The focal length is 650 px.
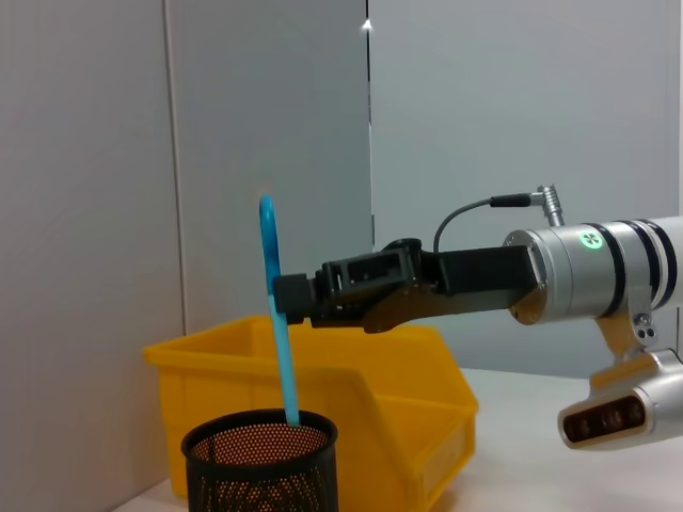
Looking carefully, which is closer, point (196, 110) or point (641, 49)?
point (196, 110)

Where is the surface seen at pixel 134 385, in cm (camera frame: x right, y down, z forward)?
(-15.8, 10.1, 52.0)

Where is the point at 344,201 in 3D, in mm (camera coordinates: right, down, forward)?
(14, -75, 846)

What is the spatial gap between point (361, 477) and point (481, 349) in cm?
51.8

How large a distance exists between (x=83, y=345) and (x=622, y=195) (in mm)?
676

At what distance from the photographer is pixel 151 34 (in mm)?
530

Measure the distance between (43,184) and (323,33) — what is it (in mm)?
452

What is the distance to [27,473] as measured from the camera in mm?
435

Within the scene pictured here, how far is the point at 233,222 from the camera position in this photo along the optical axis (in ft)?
2.072

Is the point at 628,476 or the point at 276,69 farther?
the point at 276,69

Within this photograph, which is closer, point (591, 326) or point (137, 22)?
point (137, 22)

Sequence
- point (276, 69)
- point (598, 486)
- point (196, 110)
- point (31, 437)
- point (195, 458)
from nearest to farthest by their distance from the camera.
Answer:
point (195, 458), point (31, 437), point (598, 486), point (196, 110), point (276, 69)

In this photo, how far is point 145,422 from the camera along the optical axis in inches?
20.92

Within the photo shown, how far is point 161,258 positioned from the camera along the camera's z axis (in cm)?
54.4

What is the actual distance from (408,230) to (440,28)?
10.81 inches

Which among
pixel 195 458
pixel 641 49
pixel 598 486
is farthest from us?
pixel 641 49

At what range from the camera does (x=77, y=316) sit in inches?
18.48

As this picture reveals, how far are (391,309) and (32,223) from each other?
0.250 m

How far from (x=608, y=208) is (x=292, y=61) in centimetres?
44.5

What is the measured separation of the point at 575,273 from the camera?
0.354 m

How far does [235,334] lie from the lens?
0.584m

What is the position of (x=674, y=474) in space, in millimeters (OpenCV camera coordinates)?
(272, 172, 522)

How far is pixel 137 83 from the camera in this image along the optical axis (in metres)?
0.517
